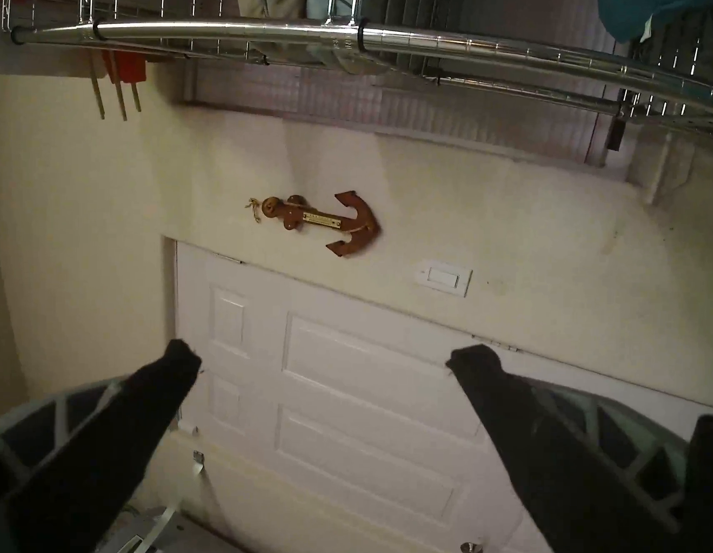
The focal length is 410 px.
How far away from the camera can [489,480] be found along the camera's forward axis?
112.5 cm

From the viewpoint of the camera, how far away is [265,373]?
1.298m

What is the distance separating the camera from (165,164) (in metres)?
1.126

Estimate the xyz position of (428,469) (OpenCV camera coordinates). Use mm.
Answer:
(215, 568, 1187)

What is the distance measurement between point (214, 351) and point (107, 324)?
512mm

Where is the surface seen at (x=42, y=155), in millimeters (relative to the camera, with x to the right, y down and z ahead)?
(-1183, -455, 1335)

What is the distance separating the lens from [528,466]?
8.3 centimetres

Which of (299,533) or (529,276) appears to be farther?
(299,533)

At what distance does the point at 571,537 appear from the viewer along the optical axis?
0.070 meters

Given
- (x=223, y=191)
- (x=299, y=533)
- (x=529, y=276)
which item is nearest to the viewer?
(x=529, y=276)

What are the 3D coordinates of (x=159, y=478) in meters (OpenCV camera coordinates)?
(-0.862, 0.905, 1.673)

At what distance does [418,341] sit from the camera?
1.043 meters

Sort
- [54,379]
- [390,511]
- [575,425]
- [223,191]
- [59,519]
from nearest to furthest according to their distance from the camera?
1. [59,519]
2. [575,425]
3. [223,191]
4. [390,511]
5. [54,379]

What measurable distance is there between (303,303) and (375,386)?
31.2 cm

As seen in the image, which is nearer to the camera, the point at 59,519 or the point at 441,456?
the point at 59,519

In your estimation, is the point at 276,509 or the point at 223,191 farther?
the point at 276,509

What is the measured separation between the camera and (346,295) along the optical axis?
106.2 centimetres

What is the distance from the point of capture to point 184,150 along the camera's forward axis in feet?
3.559

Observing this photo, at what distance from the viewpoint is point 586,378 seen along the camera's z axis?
0.913 m

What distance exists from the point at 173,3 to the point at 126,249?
820 mm

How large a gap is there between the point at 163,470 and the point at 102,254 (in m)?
0.966

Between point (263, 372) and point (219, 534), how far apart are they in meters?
0.935

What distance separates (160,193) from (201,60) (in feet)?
1.329
